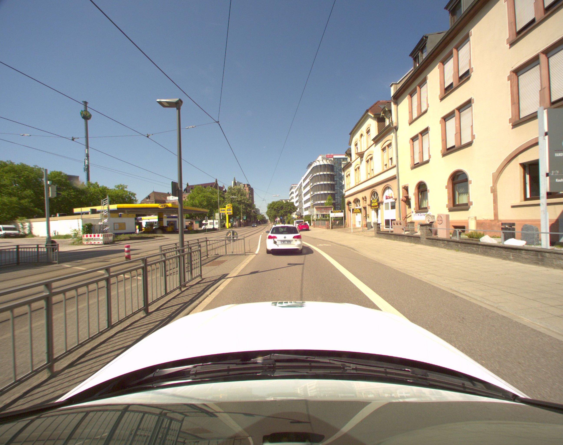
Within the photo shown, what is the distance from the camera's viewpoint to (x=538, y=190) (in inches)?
250

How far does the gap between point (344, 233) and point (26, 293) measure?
67.5 ft

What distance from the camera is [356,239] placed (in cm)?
1540

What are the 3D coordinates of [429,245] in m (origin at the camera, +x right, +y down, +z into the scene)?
(6.70, 1.11, 9.83)

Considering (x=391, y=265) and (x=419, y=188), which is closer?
(x=391, y=265)

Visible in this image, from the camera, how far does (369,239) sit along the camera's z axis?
1468 centimetres

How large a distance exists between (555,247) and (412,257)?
3410 mm

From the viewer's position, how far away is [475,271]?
554cm

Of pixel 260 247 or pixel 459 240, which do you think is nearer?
pixel 459 240

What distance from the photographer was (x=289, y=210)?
7246 cm

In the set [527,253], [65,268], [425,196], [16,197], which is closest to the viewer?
[527,253]

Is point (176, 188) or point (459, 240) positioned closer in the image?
point (176, 188)

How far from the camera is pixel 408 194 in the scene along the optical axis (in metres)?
16.4

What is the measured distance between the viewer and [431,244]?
974 centimetres

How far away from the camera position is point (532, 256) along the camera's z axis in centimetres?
570

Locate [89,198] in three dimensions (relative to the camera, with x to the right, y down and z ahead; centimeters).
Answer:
(-6018, -677, 6471)

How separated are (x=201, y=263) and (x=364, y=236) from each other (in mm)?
14314

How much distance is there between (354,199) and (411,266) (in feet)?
78.0

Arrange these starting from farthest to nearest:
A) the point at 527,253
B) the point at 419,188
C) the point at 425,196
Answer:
1. the point at 419,188
2. the point at 425,196
3. the point at 527,253

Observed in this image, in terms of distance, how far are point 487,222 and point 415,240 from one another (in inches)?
128

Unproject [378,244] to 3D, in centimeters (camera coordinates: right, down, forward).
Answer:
(500, 124, 1138)

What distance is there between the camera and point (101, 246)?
19.8m

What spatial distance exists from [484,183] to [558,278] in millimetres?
7590
